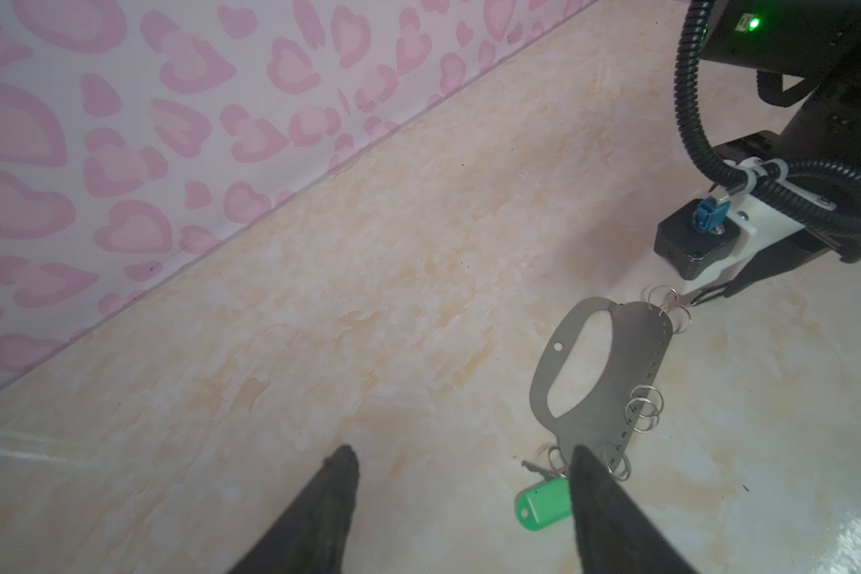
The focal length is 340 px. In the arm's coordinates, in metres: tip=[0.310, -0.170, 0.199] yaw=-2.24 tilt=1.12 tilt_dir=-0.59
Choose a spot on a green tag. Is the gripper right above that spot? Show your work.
Green tag: at (541, 503)
Spot straight below the gripper: (502, 516)
Gap right in the image: about 0.028 m
Gap up in the image: about 0.006 m
Image right, in the arm's axes = (cos(yaw), sin(yaw)) = (cos(-2.24), sin(-2.24)) = (-0.620, -0.784)
Image up, in the arm's axes = (-sin(yaw), cos(yaw)) = (0.784, -0.620)
Move = gap right * image right + gap up * image up = 0.028 * (-0.620, -0.784) + 0.006 * (0.784, -0.620) = (-0.013, -0.026) m
Target = tip + move = (0.310, -0.170) + (-0.013, -0.026) = (0.297, -0.196) m
Length of the move = sqrt((-0.013)^2 + (-0.026)^2) = 0.029 m
Lined up (within 0.02 m)? 0.029 >= 0.02, so no
